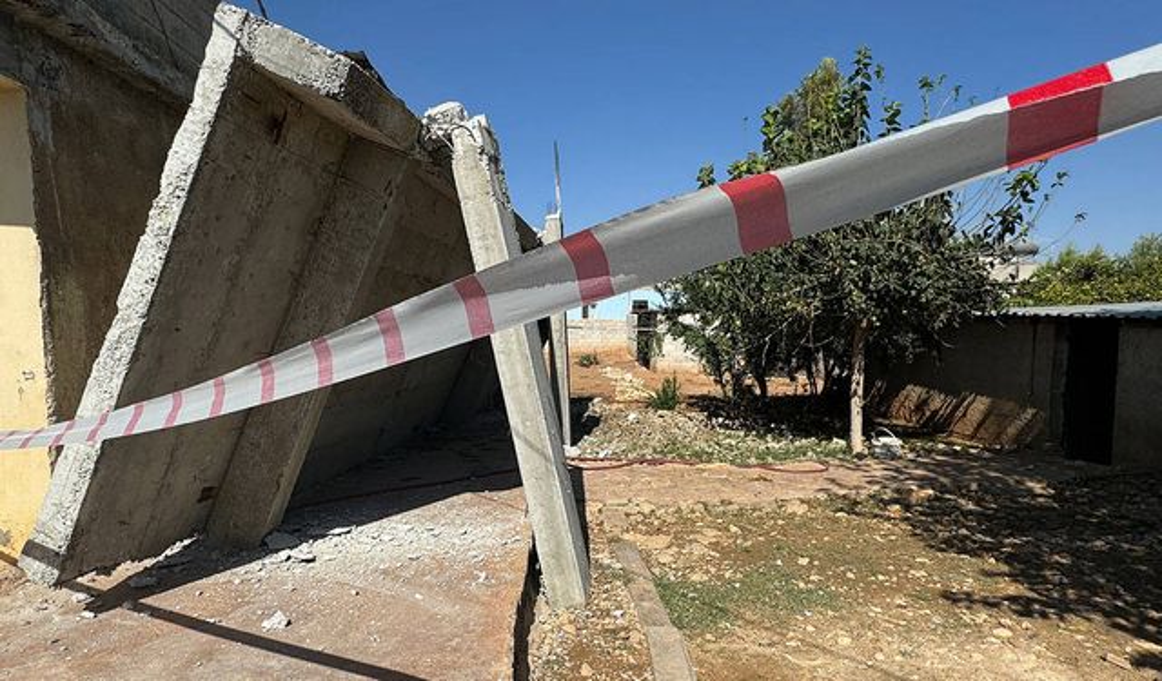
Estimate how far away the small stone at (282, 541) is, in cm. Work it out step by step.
Edges: (263, 541), (301, 541)
Real span: about 25.5 cm
Apparent span = 301 - 263 = 38 px
Focal length: about 670 px
Distance = focal length * real span / apparent span = 670 * 25.5 / 38 = 449.6 cm
